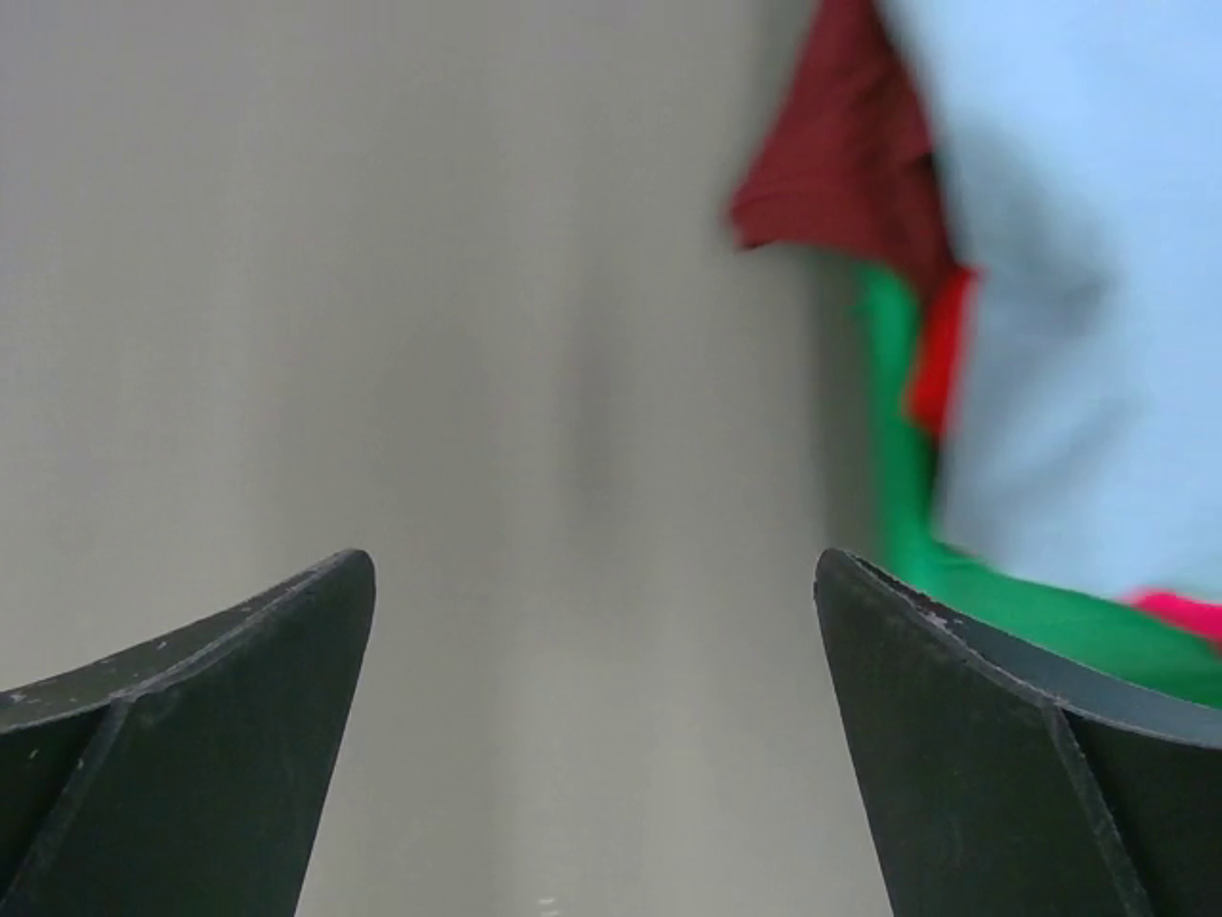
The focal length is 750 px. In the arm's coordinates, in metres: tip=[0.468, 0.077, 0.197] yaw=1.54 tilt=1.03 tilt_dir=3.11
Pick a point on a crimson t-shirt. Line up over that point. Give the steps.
Crimson t-shirt: at (841, 163)
Where the gripper would land: (591, 577)
Gap right in the picture ≈ 0.091 m
Gap up in the picture ≈ 0.151 m
Picture right, in the arm's axes = (cos(yaw), sin(yaw)) = (cos(1.54), sin(1.54)) = (0.031, 1.000)
Picture up, in the arm's axes = (-sin(yaw), cos(yaw)) = (-1.000, 0.031)
Move = gap right * picture right + gap up * picture up = 0.091 * (0.031, 1.000) + 0.151 * (-1.000, 0.031) = (-0.148, 0.096) m
Target = tip + move = (0.468, 0.077) + (-0.148, 0.096) = (0.320, 0.173) m
Length of the move = sqrt((-0.148)^2 + 0.096^2) = 0.176 m
Lined up before moving (within 0.02 m)? 0.176 >= 0.02, so no
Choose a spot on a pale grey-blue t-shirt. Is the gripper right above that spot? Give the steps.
Pale grey-blue t-shirt: at (1079, 268)
Where the gripper would land: (591, 577)
Gap right in the picture ≈ 0.137 m
Gap up in the picture ≈ 0.085 m
Picture right, in the arm's axes = (cos(yaw), sin(yaw)) = (cos(1.54), sin(1.54)) = (0.031, 1.000)
Picture up, in the arm's axes = (-sin(yaw), cos(yaw)) = (-1.000, 0.031)
Move = gap right * picture right + gap up * picture up = 0.137 * (0.031, 1.000) + 0.085 * (-1.000, 0.031) = (-0.081, 0.140) m
Target = tip + move = (0.468, 0.077) + (-0.081, 0.140) = (0.387, 0.217) m
Length of the move = sqrt((-0.081)^2 + 0.140^2) = 0.162 m
Lined up (within 0.02 m)? 0.162 >= 0.02, so no
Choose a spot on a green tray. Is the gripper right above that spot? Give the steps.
Green tray: at (894, 478)
Where the gripper would land: (591, 577)
Gap right in the picture ≈ 0.110 m
Gap up in the picture ≈ 0.035 m
Picture right, in the arm's axes = (cos(yaw), sin(yaw)) = (cos(1.54), sin(1.54)) = (0.031, 1.000)
Picture up, in the arm's axes = (-sin(yaw), cos(yaw)) = (-1.000, 0.031)
Move = gap right * picture right + gap up * picture up = 0.110 * (0.031, 1.000) + 0.035 * (-1.000, 0.031) = (-0.032, 0.111) m
Target = tip + move = (0.468, 0.077) + (-0.032, 0.111) = (0.436, 0.188) m
Length of the move = sqrt((-0.032)^2 + 0.111^2) = 0.116 m
Lined up (within 0.02 m)? 0.116 >= 0.02, so no
